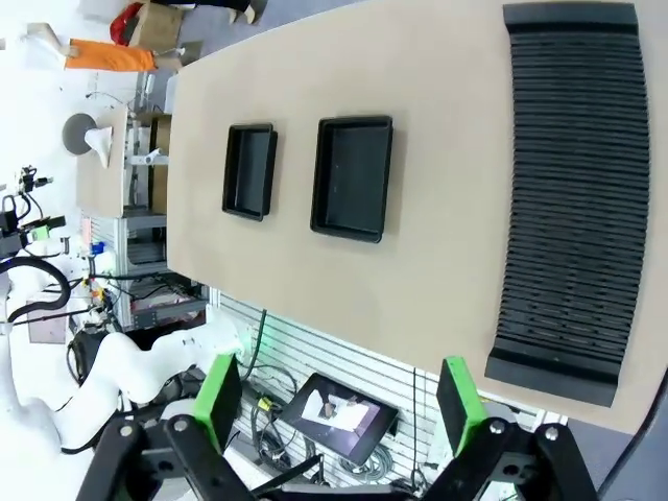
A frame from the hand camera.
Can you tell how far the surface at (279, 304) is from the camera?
I'd estimate 74.9 centimetres.

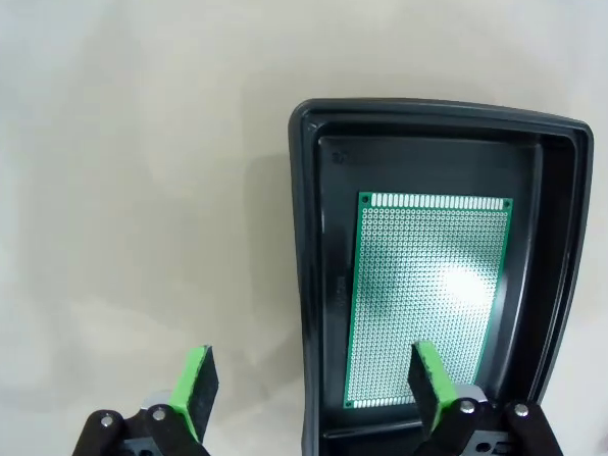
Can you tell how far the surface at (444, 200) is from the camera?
I'd estimate 16.1 centimetres.

